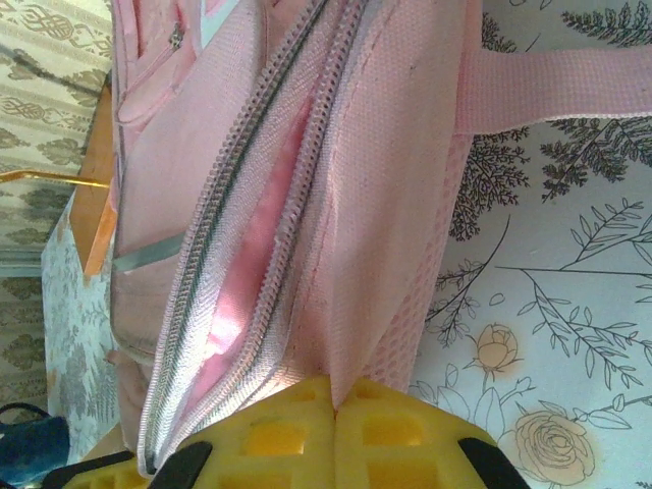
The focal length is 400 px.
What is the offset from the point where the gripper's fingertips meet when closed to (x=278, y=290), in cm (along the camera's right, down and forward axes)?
(-1.3, -2.5, 0.1)

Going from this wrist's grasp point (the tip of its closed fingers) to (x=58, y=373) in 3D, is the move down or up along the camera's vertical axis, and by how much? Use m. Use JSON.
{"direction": "down", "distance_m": 0.177}

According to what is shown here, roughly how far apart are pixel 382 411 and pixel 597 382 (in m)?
0.110

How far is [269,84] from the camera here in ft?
0.299

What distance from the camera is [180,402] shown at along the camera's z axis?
4.09 inches

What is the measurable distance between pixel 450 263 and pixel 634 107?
0.284 feet

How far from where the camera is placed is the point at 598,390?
139 millimetres

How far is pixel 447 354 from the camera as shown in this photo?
17.9 centimetres

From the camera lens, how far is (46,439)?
1.871 feet

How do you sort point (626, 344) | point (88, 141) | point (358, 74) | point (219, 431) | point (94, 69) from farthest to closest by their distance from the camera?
1. point (88, 141)
2. point (94, 69)
3. point (626, 344)
4. point (358, 74)
5. point (219, 431)

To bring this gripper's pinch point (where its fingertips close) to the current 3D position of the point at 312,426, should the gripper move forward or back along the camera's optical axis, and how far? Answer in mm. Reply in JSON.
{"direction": "back", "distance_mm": 25}

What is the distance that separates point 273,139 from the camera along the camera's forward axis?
3.57 inches

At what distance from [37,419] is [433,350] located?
0.679 meters

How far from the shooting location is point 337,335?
0.087 m

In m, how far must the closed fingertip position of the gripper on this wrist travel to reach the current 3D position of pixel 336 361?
0.013

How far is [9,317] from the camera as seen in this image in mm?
762

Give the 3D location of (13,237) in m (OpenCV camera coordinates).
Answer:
(-0.601, -0.012, 0.750)

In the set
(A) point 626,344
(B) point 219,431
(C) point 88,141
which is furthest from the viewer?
(C) point 88,141

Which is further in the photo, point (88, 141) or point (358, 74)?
point (88, 141)

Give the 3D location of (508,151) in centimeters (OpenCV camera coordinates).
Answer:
(7.5, -3.8, 16.4)

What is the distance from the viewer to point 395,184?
0.314 ft

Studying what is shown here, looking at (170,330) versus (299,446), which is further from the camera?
(170,330)

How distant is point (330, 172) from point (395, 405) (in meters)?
0.051

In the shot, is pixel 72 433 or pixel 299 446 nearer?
pixel 299 446

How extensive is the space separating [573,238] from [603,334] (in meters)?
0.035

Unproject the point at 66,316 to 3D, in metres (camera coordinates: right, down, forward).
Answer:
(-0.419, 0.115, 0.629)

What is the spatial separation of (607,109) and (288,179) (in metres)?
0.119
